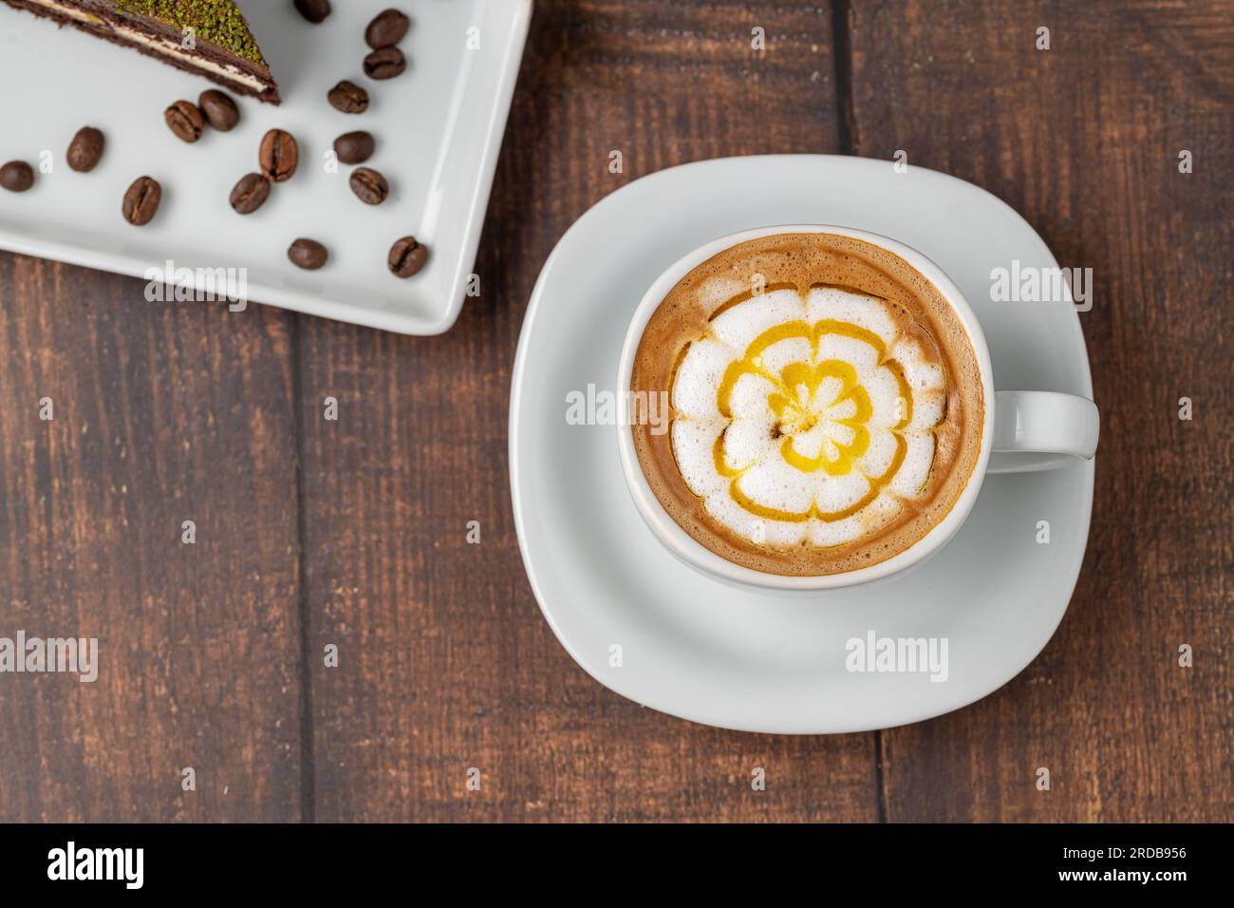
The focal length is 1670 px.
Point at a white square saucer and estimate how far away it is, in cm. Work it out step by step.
Position in the image: (752, 629)
Endpoints: (613, 194), (934, 713)
Size in the image = sqrt((934 - 613)^2 + (713 - 194)^2) = 610 px
True size ≈ 16.6 cm
Depth = focal length * true size / size in the image = 1670 * 16.6 / 610 = 45.4 cm
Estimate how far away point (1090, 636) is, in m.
0.502
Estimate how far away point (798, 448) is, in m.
0.426
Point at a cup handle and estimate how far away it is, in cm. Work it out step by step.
Position in the image: (1041, 430)
Endpoints: (995, 438), (1099, 422)
Size in the image = sqrt((1099 - 995)^2 + (438 - 422)^2) = 105 px
True size ≈ 2.6 cm
Depth = focal length * true size / size in the image = 1670 * 2.6 / 105 = 41.4 cm
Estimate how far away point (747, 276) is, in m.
0.430
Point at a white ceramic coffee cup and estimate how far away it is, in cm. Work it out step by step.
Position in the image: (1000, 427)
Endpoints: (620, 427), (1097, 427)
Size in the image = 1097 - 620 = 477 px
True size ≈ 11.9 cm
Depth = focal length * true size / size in the image = 1670 * 11.9 / 477 = 41.7 cm
